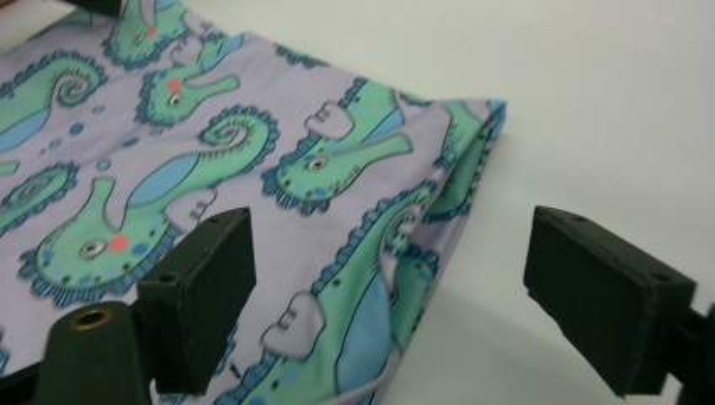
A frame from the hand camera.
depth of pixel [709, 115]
172 mm
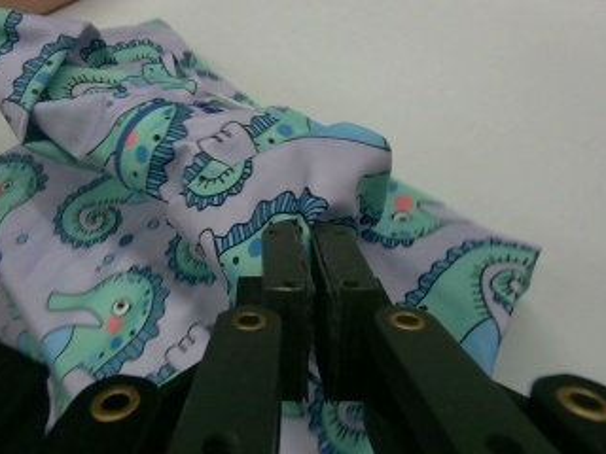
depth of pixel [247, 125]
161 mm
